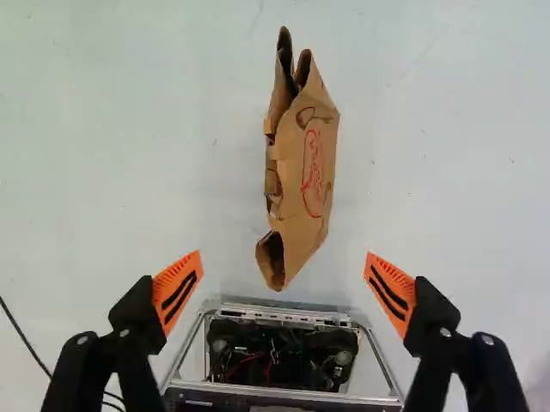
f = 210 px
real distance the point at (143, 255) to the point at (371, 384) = 101.3 centimeters
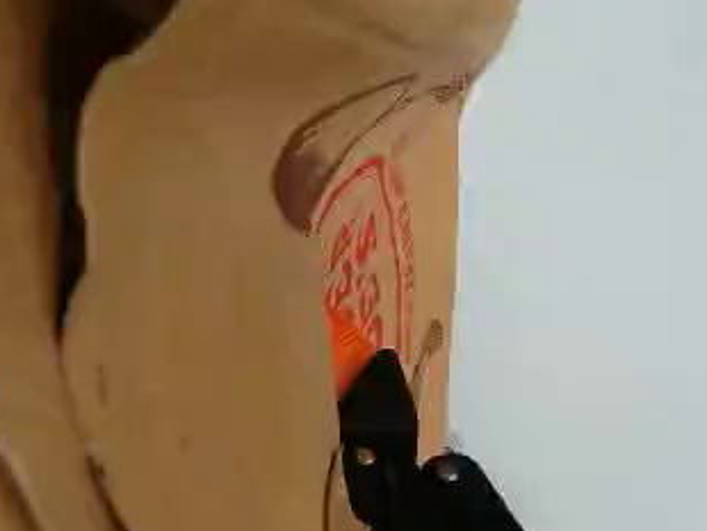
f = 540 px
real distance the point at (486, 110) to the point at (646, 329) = 59.6 centimeters
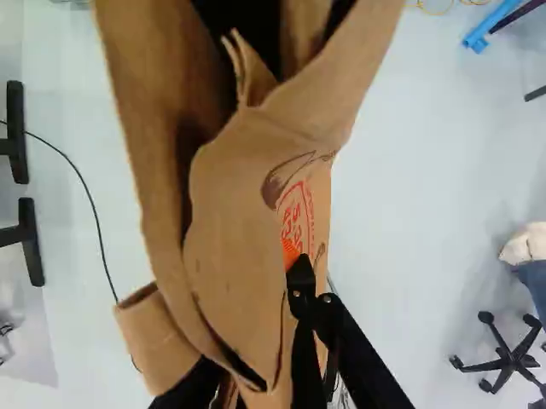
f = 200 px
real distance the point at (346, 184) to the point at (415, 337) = 117.8 centimeters
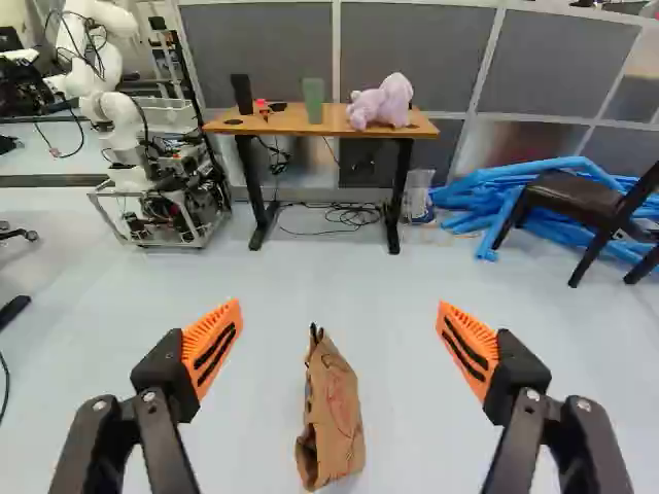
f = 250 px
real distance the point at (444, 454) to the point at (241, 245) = 142.7 centimeters
